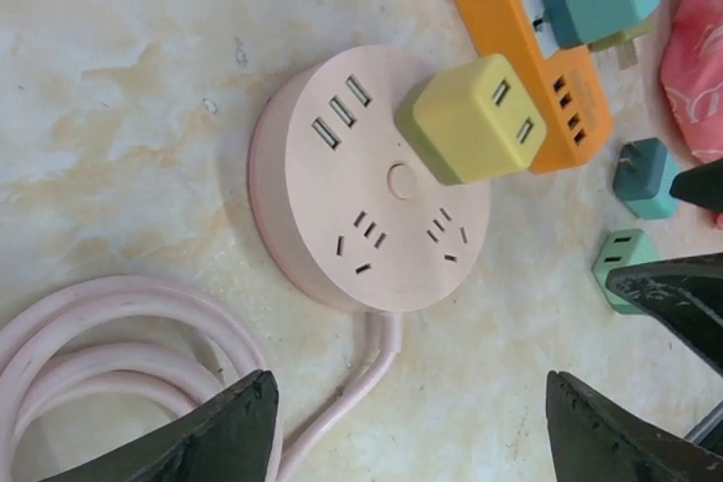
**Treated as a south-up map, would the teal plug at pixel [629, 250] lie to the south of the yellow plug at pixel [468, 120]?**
no

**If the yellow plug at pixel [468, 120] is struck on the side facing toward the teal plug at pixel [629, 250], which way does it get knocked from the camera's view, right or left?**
left

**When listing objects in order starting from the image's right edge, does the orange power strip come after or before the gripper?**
before

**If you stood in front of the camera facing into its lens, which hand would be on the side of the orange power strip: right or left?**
left

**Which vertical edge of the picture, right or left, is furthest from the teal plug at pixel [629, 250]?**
left

